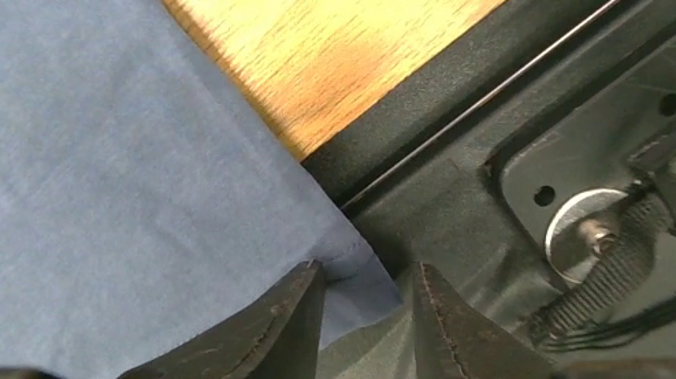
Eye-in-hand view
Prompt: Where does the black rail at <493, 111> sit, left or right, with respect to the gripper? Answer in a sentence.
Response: In the photo, the black rail at <493, 111> is found to the right of the gripper.

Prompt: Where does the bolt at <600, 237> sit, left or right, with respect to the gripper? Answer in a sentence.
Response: In the photo, the bolt at <600, 237> is found to the right of the gripper.

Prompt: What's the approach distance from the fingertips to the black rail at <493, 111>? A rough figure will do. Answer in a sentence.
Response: Moving straight along its axis, the tool tip reaches the level of the black rail at <493, 111> after 3 centimetres.

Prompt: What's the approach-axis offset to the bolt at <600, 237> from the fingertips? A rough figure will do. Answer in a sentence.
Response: Moving straight along its axis, the tool tip reaches the level of the bolt at <600, 237> after 1 centimetre.

